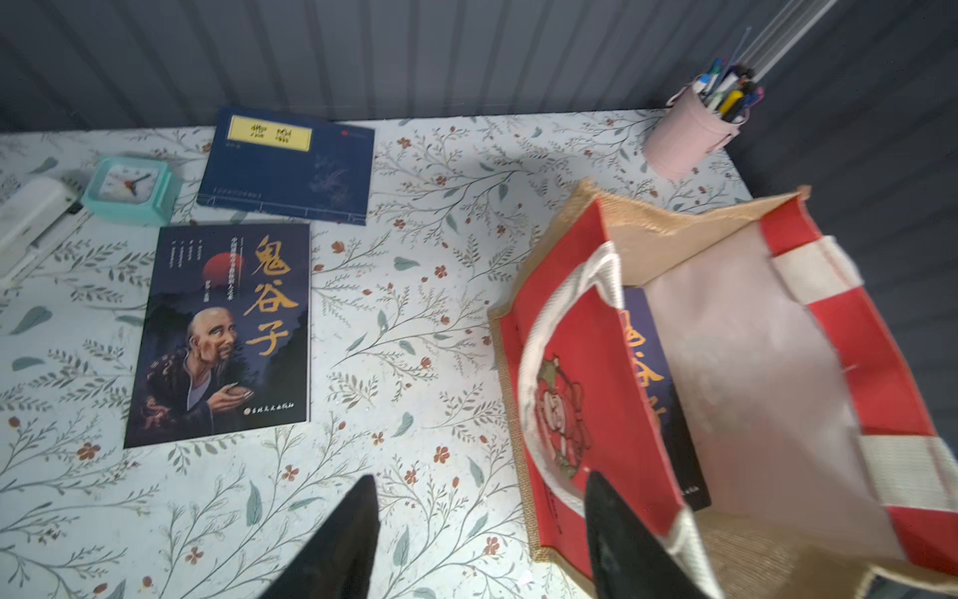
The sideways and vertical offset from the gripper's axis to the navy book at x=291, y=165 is 0.23 meters left and 0.04 meters up.
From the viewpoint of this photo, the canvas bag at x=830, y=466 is 0.26 meters away.
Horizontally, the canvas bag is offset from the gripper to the right.
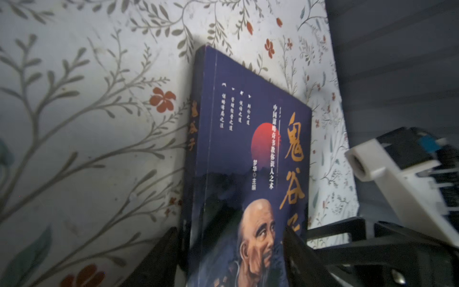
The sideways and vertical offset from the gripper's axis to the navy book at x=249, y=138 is 0.01 meters right and 0.04 meters up.
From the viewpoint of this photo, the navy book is 0.12 meters away.
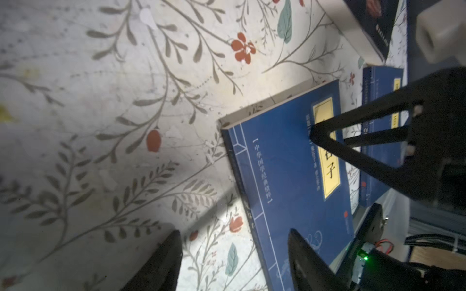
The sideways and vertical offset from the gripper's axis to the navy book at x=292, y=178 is 0.05 meters right and 0.01 meters up.
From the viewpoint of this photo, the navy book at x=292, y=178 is 0.13 meters away.
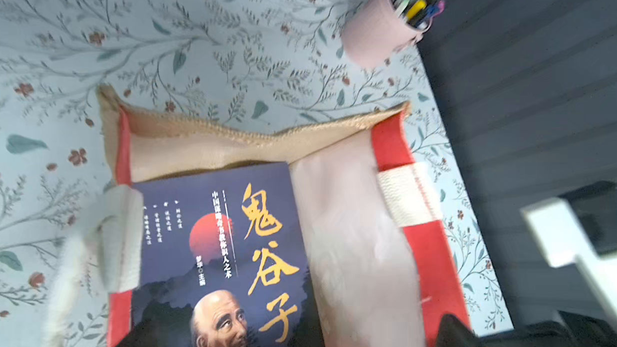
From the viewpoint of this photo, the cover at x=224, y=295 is 0.26 meters away.
